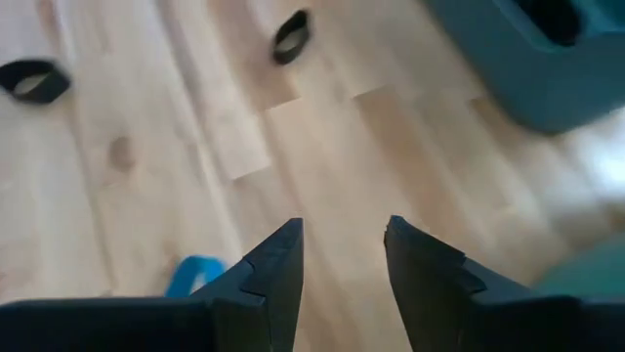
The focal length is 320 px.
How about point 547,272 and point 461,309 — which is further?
point 547,272

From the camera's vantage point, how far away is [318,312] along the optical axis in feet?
0.715

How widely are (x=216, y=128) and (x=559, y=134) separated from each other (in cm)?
29.4

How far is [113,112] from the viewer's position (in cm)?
26.6

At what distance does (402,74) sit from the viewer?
289 millimetres

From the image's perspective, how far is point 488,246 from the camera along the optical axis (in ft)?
0.778

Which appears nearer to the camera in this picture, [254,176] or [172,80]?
[254,176]

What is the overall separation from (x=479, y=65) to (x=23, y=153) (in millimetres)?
387

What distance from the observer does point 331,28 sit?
0.306 meters

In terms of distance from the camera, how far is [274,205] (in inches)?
9.58

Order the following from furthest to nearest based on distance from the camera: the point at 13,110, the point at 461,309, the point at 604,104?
1. the point at 13,110
2. the point at 604,104
3. the point at 461,309

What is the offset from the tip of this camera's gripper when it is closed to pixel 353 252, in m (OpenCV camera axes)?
(0.015, 0.037, 0.124)

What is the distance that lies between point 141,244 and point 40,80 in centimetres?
18.0

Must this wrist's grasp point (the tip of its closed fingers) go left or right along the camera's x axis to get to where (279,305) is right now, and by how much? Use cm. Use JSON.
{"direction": "left", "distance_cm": 1.8}

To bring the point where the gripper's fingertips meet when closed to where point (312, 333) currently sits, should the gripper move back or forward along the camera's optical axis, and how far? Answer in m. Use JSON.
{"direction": "forward", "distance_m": 0.104}

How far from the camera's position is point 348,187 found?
0.250 meters

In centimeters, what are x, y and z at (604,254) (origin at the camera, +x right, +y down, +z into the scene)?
(21.1, 5.8, 23.3)

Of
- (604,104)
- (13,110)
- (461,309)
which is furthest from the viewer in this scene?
(13,110)

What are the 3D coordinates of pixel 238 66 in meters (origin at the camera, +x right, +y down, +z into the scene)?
(-0.072, -0.099, 0.287)

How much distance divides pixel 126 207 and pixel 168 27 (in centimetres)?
17.6

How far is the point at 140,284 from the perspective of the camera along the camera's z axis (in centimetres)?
22.0

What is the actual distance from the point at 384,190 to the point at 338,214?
42 millimetres

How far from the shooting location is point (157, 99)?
0.272 meters

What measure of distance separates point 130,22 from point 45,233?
0.666ft

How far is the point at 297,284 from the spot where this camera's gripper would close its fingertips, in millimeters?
30

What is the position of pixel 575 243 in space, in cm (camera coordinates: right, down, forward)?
(19.6, 5.1, 23.9)
